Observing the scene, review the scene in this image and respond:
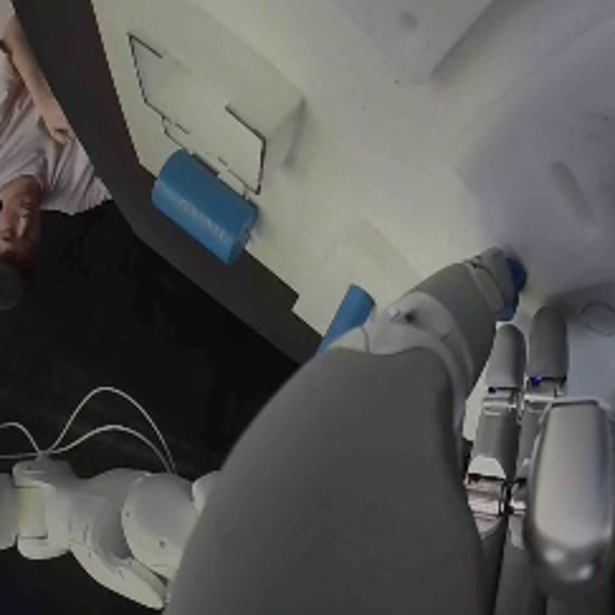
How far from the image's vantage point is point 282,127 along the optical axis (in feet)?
0.400

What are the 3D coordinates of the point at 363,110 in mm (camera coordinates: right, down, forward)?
(15, -52, 109)

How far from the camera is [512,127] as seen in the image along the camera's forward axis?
0.227 feet

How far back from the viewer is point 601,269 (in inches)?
2.85

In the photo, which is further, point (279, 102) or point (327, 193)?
point (327, 193)

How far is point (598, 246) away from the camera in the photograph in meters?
0.069

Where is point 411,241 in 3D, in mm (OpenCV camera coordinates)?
(43, -24, 144)

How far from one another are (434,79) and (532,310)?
0.083 meters

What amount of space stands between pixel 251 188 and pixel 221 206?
5.8cm

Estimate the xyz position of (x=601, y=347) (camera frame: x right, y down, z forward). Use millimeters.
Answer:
(113, 6, 99)

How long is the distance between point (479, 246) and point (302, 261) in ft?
0.447

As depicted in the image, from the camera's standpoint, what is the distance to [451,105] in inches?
3.33

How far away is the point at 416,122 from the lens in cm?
9.8

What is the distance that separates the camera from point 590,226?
67 mm

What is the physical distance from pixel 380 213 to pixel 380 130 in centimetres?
3.8

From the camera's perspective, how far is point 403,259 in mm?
155

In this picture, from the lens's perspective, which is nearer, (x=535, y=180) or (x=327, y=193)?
(x=535, y=180)

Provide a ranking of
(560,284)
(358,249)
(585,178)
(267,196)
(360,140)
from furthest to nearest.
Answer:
(267,196)
(358,249)
(360,140)
(560,284)
(585,178)

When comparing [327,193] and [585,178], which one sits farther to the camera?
[327,193]

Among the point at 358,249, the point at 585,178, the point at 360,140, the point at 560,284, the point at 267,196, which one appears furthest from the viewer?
the point at 267,196

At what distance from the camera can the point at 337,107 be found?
115 mm

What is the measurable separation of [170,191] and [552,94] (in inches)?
7.66

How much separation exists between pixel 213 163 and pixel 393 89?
0.119 meters
